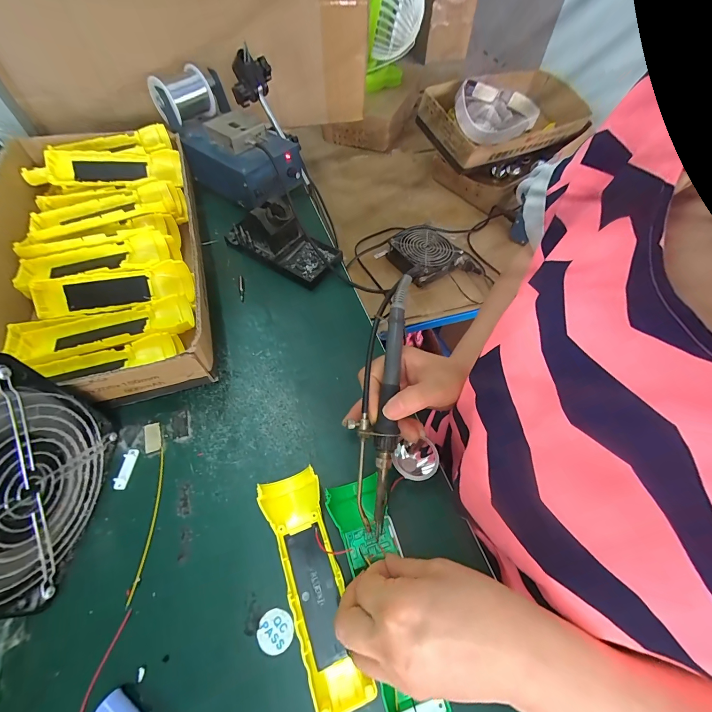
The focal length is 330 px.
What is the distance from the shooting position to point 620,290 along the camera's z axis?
18.8 cm

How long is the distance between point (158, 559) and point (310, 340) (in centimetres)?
25.7

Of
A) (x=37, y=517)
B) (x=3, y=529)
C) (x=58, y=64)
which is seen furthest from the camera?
(x=58, y=64)

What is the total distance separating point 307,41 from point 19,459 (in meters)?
0.888

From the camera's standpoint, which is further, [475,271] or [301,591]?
[475,271]

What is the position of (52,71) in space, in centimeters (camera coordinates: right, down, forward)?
(-63.5, -59.6, 70.1)

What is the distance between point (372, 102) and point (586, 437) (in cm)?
118.0

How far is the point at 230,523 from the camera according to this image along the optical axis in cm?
30.1

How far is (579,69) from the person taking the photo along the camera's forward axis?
38.05 inches

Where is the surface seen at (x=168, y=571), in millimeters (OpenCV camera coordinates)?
(-156, 180, 279)

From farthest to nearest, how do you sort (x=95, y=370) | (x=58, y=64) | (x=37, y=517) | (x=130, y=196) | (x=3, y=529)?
(x=58, y=64), (x=130, y=196), (x=95, y=370), (x=37, y=517), (x=3, y=529)

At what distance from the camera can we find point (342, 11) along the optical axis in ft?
1.946

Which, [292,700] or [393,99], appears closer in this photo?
[292,700]

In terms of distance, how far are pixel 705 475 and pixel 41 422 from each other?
1.298 ft

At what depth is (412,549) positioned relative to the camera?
33.3cm

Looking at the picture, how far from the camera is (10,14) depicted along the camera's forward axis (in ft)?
1.863

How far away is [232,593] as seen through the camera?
273 mm

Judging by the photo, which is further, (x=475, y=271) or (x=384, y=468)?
(x=475, y=271)

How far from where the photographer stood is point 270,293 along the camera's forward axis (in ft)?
1.473

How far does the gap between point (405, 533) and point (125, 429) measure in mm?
305

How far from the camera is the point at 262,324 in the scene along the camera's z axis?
42.3 cm

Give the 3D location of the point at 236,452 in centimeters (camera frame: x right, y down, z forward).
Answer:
(-12.0, 9.6, 33.5)

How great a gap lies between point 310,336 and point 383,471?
0.205 m
